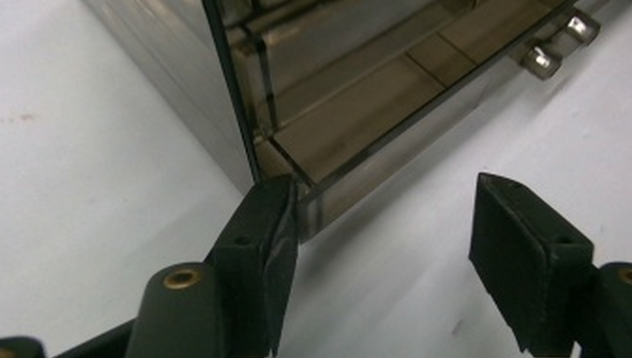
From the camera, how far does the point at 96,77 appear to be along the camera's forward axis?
0.497 ft

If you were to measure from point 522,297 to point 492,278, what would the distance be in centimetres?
1.1

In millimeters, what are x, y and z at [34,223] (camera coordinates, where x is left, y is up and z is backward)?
(83, -13, -126)

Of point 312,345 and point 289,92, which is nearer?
point 289,92

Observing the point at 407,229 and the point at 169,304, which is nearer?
the point at 169,304

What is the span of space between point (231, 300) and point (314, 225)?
44 mm

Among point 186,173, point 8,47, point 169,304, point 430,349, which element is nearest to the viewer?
point 169,304

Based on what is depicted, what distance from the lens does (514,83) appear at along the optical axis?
15.5 cm

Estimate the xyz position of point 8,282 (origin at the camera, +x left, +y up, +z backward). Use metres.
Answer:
(0.085, -0.029, -0.118)

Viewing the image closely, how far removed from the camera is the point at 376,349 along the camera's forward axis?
0.362ft

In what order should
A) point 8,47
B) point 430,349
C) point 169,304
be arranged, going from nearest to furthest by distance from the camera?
point 169,304, point 430,349, point 8,47

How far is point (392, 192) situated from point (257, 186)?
5.9 cm

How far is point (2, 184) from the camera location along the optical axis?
132 millimetres

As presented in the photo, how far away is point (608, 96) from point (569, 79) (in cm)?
1.7

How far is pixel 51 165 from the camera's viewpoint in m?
0.135

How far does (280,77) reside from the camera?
3.03 inches

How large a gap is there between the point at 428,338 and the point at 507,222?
0.169 ft

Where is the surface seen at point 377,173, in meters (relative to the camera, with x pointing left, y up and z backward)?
(-0.017, 0.001, -0.108)

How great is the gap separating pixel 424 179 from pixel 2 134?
0.140 metres

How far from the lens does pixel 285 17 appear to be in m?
0.069

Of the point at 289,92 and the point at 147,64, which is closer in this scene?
the point at 289,92

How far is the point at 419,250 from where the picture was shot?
12.3 cm

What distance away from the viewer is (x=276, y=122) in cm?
7.7
